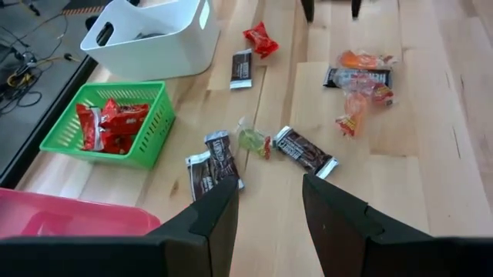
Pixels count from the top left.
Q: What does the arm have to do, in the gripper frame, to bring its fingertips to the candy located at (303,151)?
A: Right: 49mm; down: 48mm; forward: 155mm
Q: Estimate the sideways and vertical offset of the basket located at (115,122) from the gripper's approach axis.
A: Left: 174mm; down: 28mm
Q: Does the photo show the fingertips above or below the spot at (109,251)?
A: Above
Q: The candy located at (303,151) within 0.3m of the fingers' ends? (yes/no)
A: Yes
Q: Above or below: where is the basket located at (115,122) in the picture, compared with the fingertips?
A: Above
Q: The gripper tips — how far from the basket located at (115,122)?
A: Roughly 264mm
